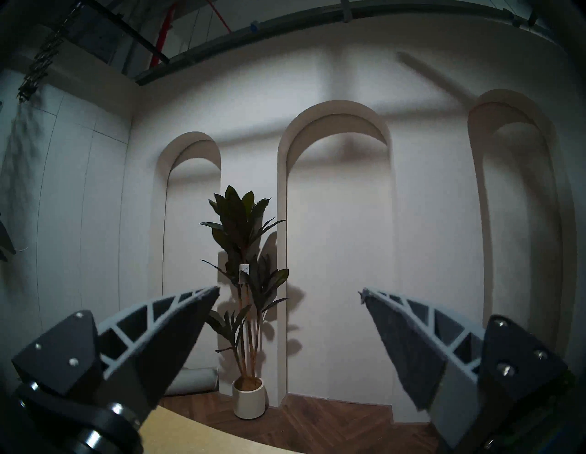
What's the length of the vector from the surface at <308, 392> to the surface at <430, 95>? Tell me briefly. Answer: Around 230 cm, point to point.
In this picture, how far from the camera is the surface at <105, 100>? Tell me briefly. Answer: 183 cm, roughly.
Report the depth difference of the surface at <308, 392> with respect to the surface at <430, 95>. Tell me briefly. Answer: My estimate is 25 cm.
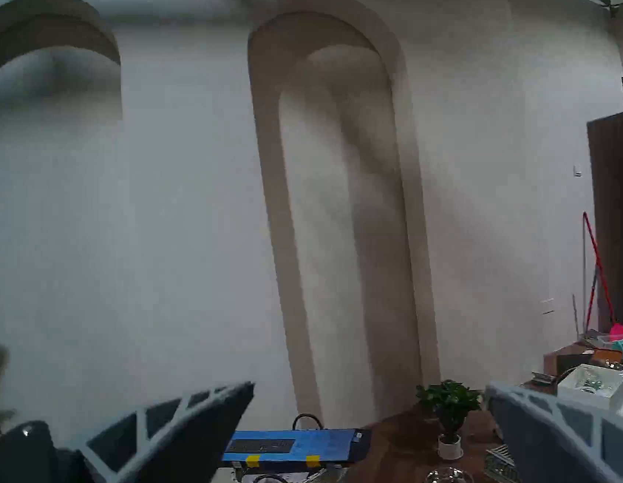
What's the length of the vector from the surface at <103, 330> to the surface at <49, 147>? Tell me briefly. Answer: Around 78 cm, point to point.
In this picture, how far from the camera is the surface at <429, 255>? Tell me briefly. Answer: 178 cm, roughly.
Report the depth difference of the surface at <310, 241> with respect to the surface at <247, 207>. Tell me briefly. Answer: My estimate is 28 cm.
